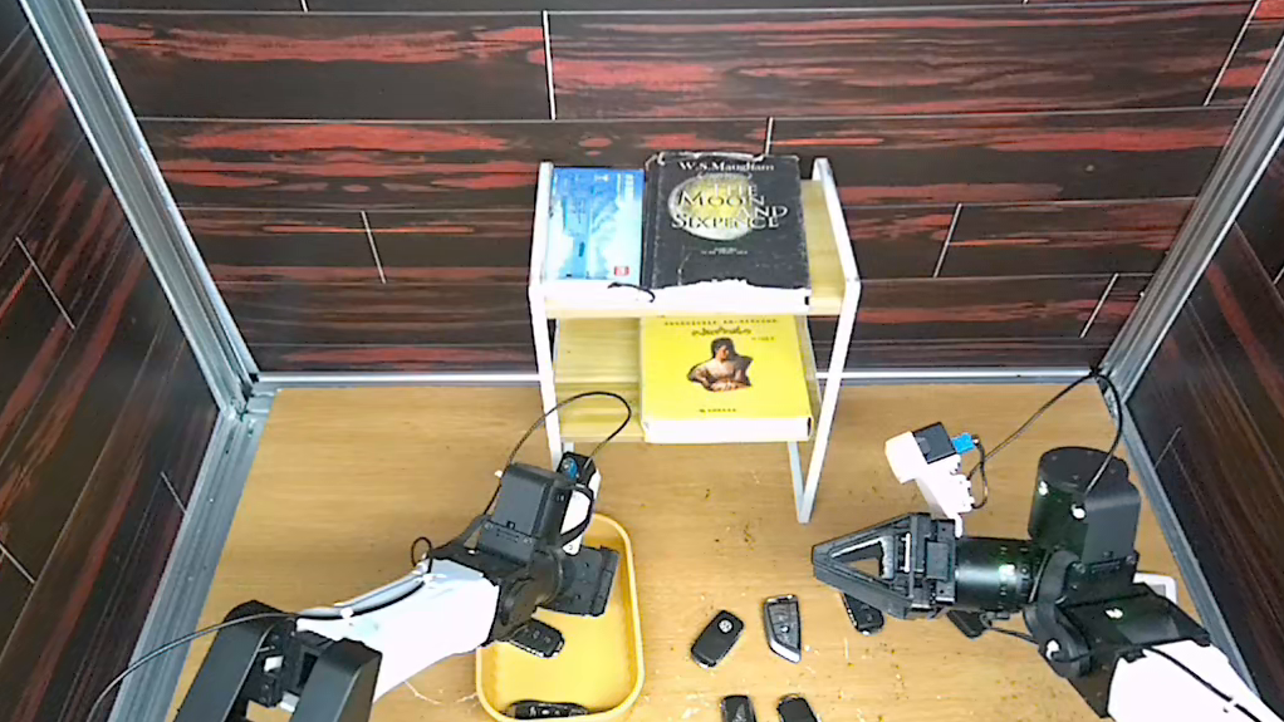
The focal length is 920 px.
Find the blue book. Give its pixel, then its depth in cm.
(602, 246), 86.3 cm
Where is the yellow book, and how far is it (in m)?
(704, 379), 0.966 m
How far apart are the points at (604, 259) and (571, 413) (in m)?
0.186
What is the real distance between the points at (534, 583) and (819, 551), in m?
0.230
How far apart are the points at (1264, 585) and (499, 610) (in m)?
0.826
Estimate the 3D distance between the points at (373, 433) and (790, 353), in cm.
54.8
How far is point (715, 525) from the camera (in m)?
1.088
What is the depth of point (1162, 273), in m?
1.111
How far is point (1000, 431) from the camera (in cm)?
71.4
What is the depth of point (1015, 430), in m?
0.712
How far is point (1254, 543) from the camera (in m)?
0.996
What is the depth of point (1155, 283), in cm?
112.8
